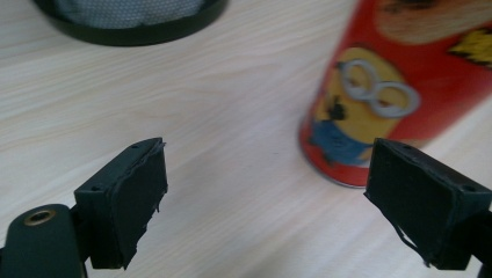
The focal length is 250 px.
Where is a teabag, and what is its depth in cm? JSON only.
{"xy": [98, 14], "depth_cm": 19.8}
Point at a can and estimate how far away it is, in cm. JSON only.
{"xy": [407, 79], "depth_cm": 9.3}
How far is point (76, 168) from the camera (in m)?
0.151
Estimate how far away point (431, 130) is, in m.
0.107
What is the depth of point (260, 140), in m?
0.172
